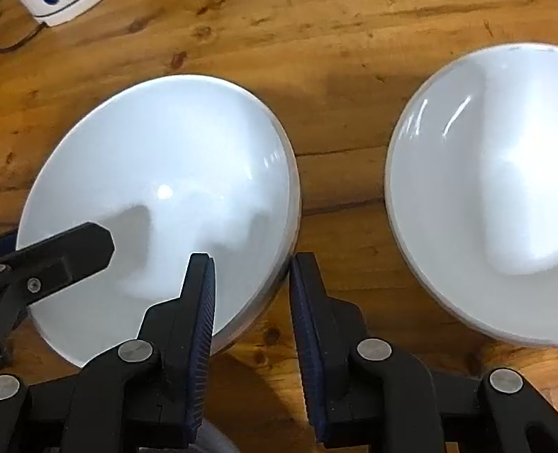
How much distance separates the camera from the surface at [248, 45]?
27.4 cm.

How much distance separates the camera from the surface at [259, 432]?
17.8 cm.

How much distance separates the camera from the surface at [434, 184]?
14.5 cm.

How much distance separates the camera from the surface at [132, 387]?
7.5 cm.

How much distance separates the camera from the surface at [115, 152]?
17.2 cm.

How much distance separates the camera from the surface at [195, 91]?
15.8 cm.

